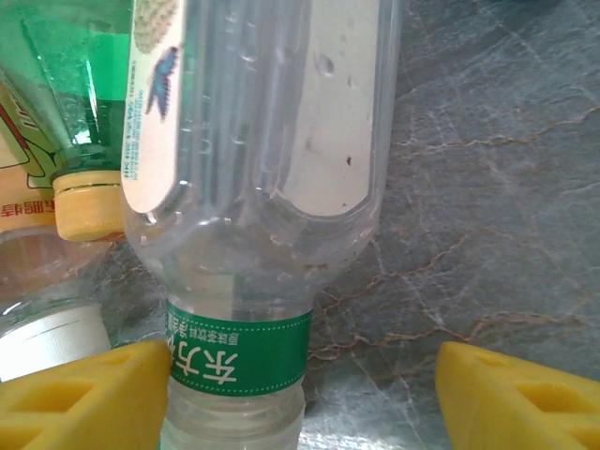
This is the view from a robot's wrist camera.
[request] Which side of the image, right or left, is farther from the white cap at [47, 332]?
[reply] right
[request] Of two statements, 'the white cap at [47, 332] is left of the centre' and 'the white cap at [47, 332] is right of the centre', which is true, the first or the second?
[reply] the first
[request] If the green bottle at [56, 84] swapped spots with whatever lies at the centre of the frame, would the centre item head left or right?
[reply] left
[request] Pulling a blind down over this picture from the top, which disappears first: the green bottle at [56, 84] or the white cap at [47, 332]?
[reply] the green bottle
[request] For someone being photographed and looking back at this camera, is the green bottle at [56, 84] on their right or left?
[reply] right
